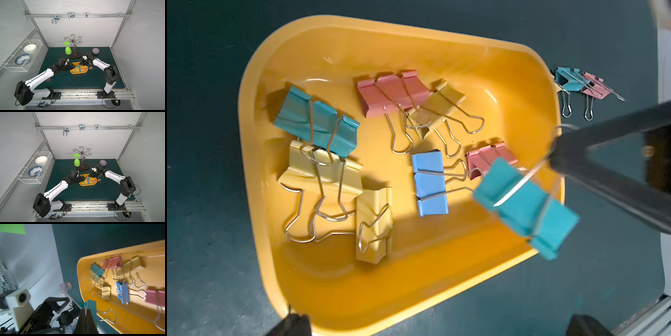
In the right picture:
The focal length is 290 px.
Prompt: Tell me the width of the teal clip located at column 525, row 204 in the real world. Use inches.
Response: 0.9 in.

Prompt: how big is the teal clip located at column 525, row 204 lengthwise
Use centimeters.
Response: 4.6 cm.

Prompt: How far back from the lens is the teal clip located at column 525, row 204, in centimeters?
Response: 13.7 cm.

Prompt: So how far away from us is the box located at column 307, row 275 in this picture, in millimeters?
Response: 195 mm.

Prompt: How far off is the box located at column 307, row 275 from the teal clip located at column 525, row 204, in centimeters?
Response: 15.1 cm.

